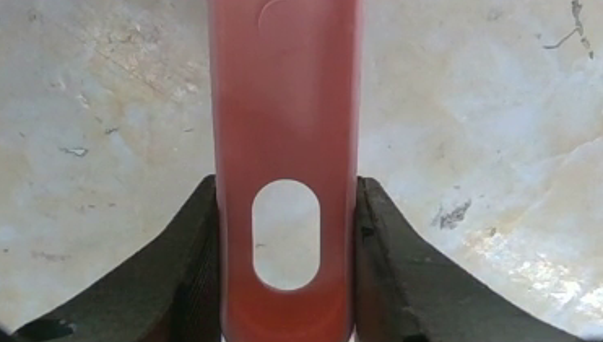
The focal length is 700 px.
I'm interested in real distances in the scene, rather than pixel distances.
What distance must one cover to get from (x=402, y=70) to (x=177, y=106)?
0.189 feet

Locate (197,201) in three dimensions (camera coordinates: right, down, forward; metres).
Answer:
(-0.019, 0.005, 0.130)

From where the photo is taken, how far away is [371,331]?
0.10 meters

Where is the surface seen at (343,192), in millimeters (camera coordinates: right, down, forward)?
(8, 4, 132)

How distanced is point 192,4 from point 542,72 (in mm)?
89

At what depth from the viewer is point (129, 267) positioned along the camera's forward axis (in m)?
0.10

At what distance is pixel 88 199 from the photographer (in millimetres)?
194

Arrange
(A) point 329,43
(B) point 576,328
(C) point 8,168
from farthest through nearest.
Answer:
(B) point 576,328 → (C) point 8,168 → (A) point 329,43

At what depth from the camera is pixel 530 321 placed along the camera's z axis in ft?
0.27

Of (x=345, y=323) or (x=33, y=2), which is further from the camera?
(x=33, y=2)

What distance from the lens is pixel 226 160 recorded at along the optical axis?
0.428 ft

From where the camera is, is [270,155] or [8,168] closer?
[270,155]

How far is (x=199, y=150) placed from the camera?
187 mm

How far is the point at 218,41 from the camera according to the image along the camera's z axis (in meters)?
0.12

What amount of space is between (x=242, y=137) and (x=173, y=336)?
0.06m

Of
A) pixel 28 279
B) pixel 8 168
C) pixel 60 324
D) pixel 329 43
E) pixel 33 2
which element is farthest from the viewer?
pixel 28 279

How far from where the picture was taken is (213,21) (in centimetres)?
12.1

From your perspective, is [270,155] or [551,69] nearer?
[270,155]

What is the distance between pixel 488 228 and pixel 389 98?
0.06m

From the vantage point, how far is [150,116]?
0.18m

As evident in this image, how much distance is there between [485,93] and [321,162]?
69 mm

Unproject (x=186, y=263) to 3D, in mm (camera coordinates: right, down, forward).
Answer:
(-16, 13, 99)
